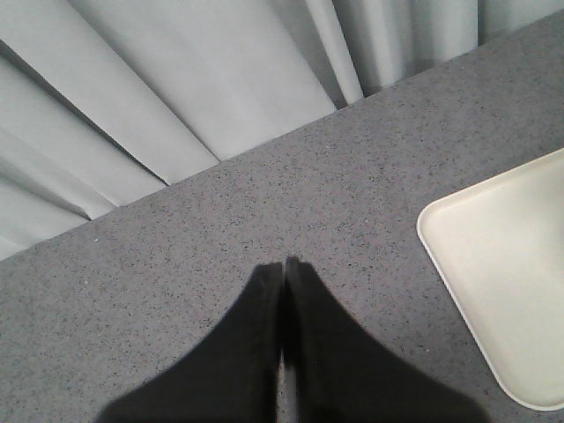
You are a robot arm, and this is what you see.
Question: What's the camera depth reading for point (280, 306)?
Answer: About 10.0 centimeters.

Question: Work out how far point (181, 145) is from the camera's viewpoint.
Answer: Its depth is about 60.0 centimeters.

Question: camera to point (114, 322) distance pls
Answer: It's 56.1 centimeters away.

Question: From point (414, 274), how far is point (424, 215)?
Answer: Around 6.7 centimeters, point to point.

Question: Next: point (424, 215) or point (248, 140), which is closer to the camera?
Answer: Looks like point (424, 215).

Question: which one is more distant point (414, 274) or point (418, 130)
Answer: The more distant is point (418, 130).

